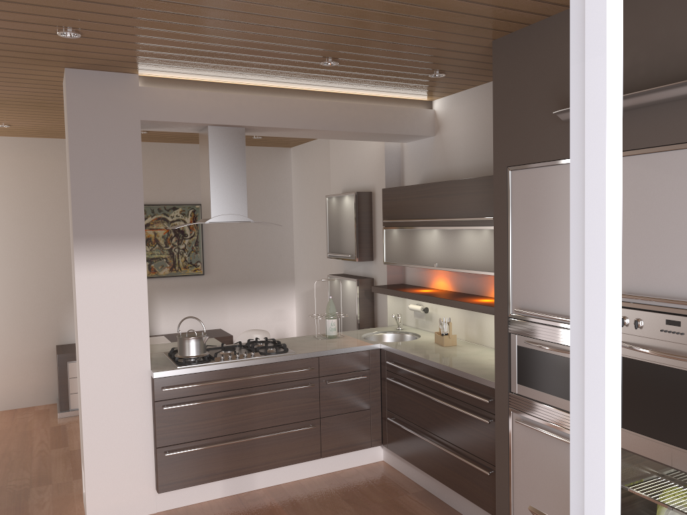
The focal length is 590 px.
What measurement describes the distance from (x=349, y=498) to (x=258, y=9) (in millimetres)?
2963

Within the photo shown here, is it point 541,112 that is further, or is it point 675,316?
point 541,112

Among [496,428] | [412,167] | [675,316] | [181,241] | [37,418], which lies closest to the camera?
[675,316]

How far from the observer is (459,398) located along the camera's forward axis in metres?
3.50

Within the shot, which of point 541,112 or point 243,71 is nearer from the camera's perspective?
point 541,112

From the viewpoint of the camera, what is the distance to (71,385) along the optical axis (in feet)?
18.6

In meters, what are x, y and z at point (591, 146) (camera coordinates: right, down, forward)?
(0.22, -0.10, 0.52)

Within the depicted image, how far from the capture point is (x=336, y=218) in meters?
5.43

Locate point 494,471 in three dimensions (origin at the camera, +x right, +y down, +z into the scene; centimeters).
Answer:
(83, 117, 325)

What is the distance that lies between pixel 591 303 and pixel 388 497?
12.0ft

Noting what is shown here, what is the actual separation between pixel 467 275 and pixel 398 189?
822 mm

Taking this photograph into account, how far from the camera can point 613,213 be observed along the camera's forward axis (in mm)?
515

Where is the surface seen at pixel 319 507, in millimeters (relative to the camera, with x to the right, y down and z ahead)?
(-154, 1573, 3746)

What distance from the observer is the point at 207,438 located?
3774mm

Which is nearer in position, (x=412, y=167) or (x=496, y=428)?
(x=496, y=428)

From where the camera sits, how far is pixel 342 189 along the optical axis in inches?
222

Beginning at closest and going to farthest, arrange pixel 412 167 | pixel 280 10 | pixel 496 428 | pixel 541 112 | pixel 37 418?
pixel 280 10, pixel 541 112, pixel 496 428, pixel 412 167, pixel 37 418

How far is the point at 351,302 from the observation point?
5243 mm

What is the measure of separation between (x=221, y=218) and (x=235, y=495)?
183 cm

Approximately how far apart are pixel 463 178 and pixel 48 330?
4.45m

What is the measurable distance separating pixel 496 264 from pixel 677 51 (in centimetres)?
129

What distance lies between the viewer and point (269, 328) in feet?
23.4

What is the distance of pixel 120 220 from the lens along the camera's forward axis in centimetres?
355
